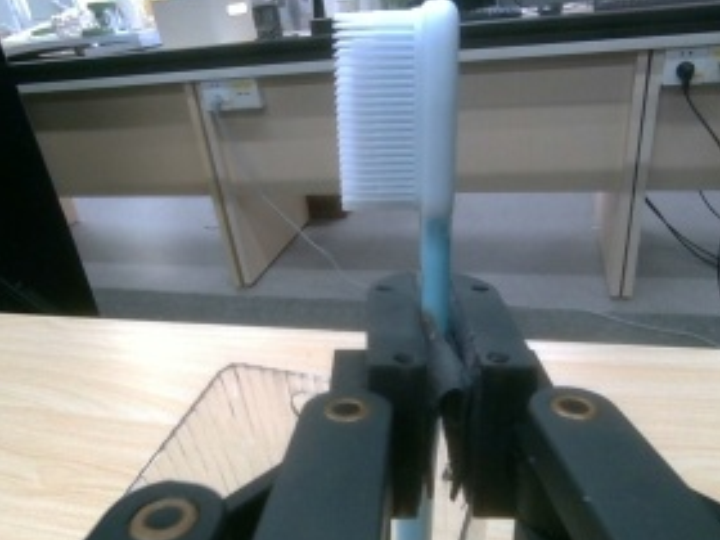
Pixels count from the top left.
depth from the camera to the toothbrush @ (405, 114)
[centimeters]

9

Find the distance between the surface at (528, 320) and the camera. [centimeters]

154

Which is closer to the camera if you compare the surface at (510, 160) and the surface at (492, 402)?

surface at (492, 402)

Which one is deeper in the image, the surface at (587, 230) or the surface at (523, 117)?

surface at (587, 230)

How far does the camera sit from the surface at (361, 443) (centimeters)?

6

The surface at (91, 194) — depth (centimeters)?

190

